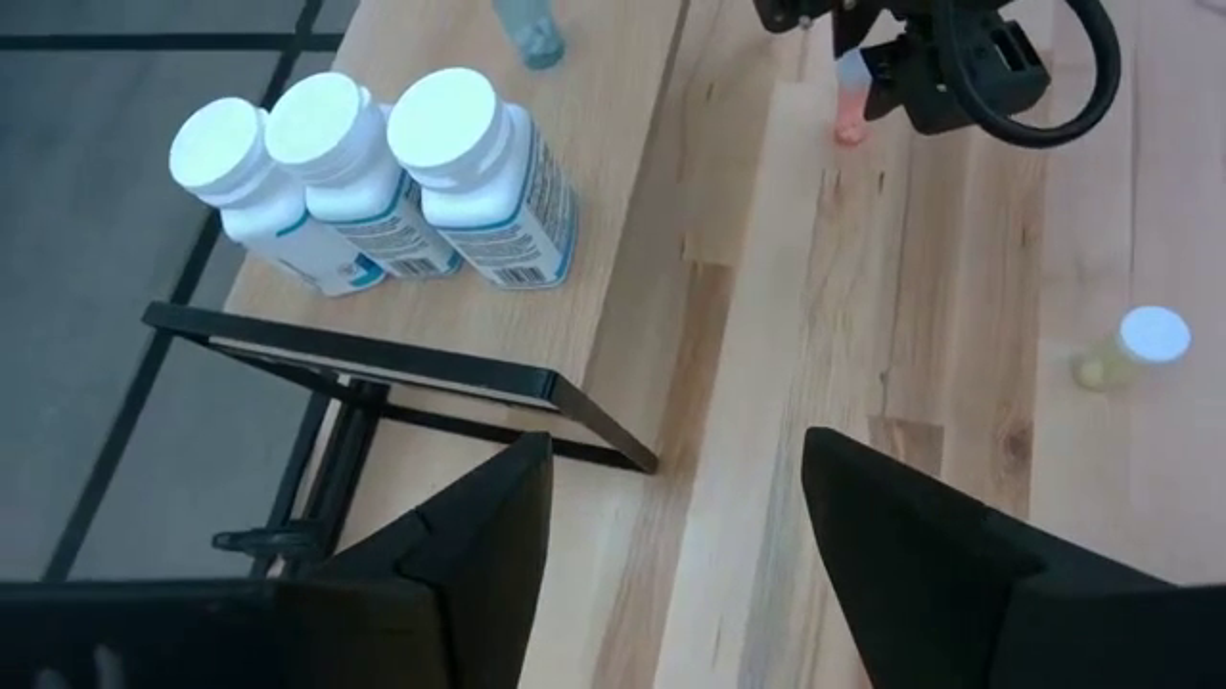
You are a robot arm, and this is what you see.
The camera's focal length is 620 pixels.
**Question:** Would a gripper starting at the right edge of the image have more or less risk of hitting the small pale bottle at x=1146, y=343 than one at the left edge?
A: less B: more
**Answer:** B

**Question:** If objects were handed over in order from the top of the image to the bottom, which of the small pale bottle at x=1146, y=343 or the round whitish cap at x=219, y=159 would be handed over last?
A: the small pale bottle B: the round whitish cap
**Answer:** A

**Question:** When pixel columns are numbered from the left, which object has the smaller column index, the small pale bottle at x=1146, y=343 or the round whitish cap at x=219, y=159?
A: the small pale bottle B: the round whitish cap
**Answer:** B

